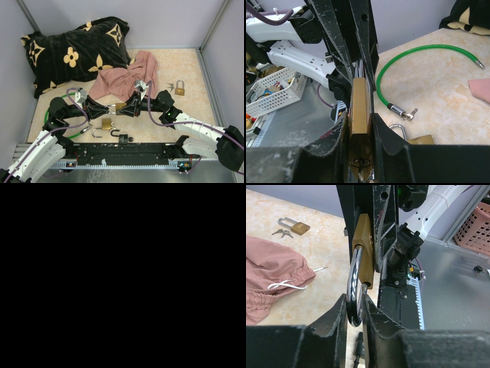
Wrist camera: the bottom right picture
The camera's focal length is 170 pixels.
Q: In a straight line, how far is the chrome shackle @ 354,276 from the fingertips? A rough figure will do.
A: 0.03 meters.
